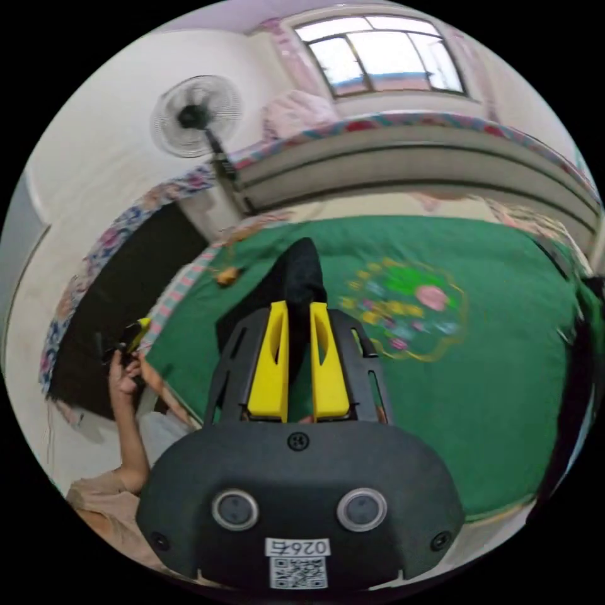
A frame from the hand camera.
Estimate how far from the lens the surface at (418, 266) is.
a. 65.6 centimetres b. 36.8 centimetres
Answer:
b
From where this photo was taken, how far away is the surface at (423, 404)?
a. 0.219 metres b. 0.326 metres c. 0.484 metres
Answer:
a
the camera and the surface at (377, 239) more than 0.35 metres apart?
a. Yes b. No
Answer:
a
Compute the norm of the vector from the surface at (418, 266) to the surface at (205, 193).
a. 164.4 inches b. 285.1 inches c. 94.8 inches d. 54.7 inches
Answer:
d
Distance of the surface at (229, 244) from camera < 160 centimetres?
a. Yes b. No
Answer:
a
